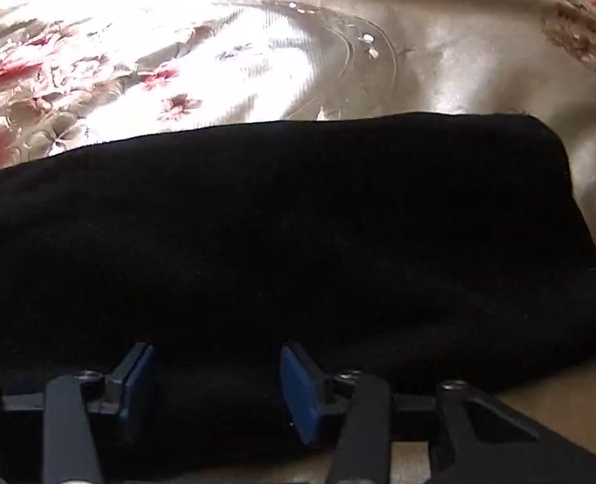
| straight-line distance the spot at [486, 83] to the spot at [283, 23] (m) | 0.158 |
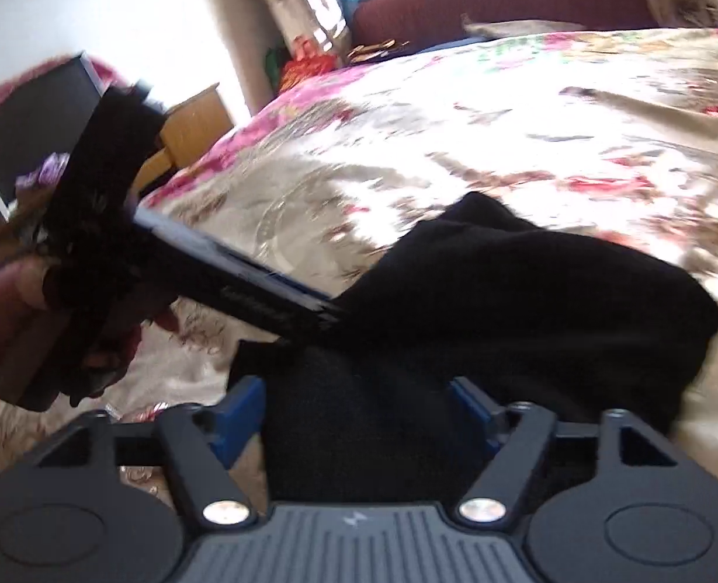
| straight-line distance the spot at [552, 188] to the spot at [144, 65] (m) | 2.053 |
